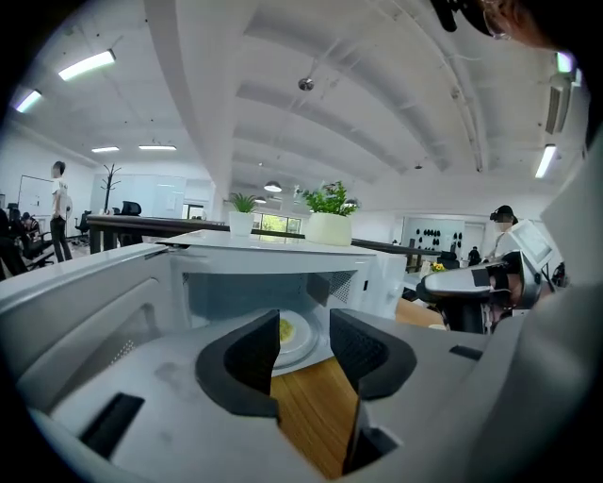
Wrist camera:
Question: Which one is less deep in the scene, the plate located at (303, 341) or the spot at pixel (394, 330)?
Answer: Looks like the spot at pixel (394, 330).

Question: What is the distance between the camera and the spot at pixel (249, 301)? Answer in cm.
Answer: Its depth is about 39.2 cm.

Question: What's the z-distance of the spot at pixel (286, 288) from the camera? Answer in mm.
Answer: The camera is 466 mm from the spot at pixel (286, 288).

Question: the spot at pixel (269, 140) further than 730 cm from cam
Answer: no

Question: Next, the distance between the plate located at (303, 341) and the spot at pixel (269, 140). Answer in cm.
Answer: It's about 424.2 cm.

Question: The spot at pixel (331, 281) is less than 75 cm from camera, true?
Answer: yes

